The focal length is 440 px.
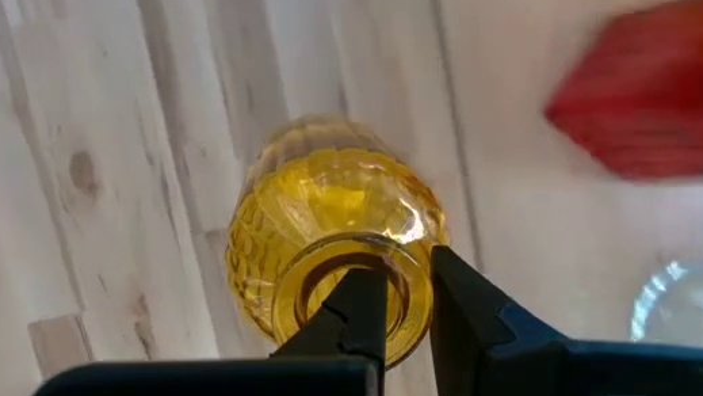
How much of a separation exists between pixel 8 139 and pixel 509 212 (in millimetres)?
339

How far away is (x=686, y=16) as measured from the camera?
0.467 ft

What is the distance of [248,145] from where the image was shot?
0.32 m

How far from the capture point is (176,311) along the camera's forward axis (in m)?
0.34

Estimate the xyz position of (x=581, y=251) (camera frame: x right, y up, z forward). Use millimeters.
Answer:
(101, -24, 190)

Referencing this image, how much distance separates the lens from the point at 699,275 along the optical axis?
0.19 m

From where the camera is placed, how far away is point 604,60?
167 millimetres

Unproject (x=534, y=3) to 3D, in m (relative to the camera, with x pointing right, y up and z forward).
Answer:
(0.075, 0.080, 0.176)

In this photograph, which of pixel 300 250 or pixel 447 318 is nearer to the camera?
pixel 447 318

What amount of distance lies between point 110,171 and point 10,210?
0.254 ft

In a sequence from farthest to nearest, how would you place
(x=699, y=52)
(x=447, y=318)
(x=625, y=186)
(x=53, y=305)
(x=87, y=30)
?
(x=53, y=305), (x=87, y=30), (x=625, y=186), (x=699, y=52), (x=447, y=318)

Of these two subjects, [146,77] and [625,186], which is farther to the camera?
[146,77]

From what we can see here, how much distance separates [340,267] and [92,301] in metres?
0.30

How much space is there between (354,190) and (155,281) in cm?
27.4

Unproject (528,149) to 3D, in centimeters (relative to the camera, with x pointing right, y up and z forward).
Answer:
(7.5, 2.0, 18.4)

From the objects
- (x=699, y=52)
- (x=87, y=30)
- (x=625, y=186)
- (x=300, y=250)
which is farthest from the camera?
(x=87, y=30)

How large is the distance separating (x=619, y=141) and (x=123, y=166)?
30.9 centimetres

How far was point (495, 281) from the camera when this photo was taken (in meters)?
0.19

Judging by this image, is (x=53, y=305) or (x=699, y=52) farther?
(x=53, y=305)

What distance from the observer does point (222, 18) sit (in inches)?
12.24

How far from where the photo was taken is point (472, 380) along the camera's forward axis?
69 mm

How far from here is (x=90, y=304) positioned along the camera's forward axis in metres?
0.33

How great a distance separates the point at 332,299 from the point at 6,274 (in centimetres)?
35.3
